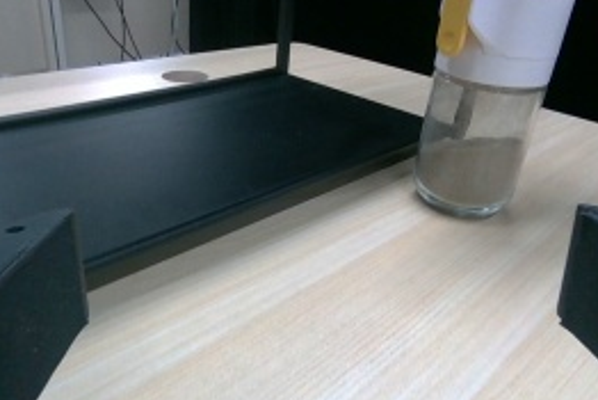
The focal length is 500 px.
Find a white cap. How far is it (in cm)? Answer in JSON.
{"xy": [503, 14], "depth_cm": 22.6}
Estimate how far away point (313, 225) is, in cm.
26.8
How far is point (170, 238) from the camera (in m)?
0.218
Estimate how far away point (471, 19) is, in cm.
23.1
